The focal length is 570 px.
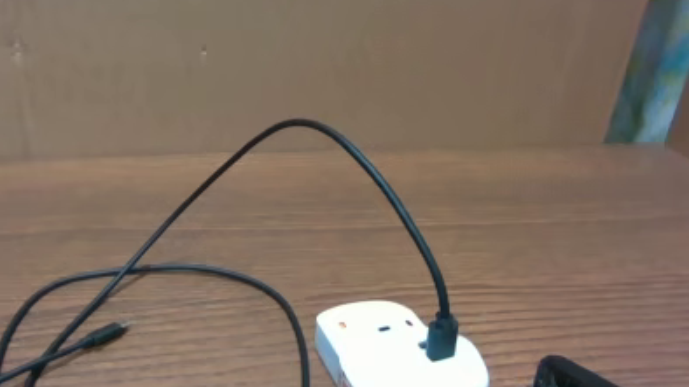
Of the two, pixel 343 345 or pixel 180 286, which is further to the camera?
pixel 180 286

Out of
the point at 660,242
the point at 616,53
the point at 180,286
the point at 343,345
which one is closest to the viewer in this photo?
the point at 343,345

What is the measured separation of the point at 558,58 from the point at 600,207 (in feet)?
0.607

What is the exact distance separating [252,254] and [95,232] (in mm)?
139

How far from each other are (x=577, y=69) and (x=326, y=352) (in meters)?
0.490

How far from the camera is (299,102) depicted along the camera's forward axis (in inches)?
24.47

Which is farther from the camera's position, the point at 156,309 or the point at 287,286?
the point at 287,286

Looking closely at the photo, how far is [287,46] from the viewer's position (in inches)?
23.31

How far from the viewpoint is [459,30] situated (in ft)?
2.060

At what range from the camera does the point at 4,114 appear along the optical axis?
1.811 feet

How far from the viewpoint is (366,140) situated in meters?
0.660

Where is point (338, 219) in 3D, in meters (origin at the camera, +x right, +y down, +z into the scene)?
(-0.008, 0.023, 0.517)

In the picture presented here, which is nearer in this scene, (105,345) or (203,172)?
(105,345)

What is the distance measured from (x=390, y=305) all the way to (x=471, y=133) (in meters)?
0.362

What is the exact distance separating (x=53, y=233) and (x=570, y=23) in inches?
22.56

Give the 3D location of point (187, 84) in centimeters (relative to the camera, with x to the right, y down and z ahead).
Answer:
(-16.7, -11.6, 58.5)

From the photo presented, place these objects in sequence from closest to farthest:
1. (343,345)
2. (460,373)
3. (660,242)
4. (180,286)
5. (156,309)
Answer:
(460,373)
(343,345)
(156,309)
(180,286)
(660,242)

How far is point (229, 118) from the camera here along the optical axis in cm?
61.1

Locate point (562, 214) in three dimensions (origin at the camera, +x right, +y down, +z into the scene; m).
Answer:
(0.199, 0.019, 0.564)

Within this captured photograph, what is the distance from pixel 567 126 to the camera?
2.331 feet

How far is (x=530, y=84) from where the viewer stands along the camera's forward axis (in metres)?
0.675

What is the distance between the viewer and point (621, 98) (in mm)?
710

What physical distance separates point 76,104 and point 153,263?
0.241 metres
